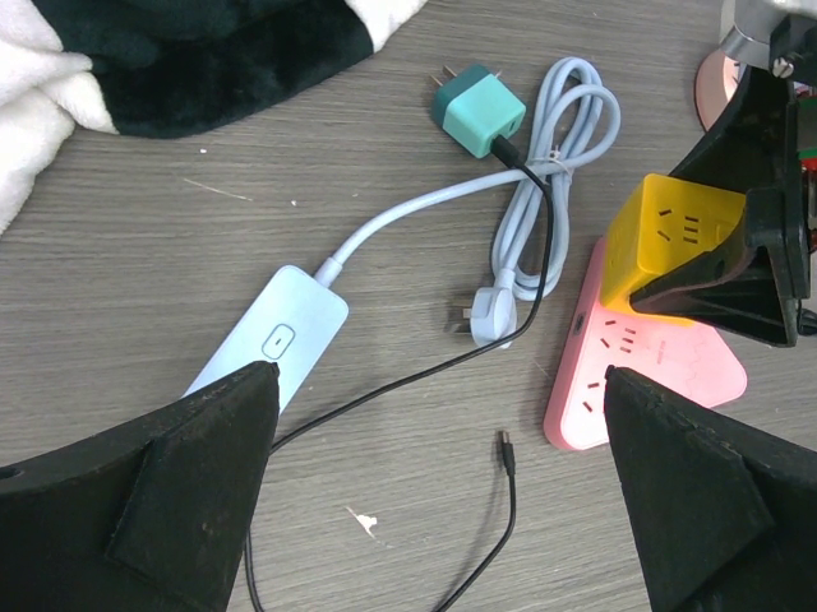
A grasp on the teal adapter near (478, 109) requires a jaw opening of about 44 millimetres.
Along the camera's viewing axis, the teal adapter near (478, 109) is 332 millimetres out.
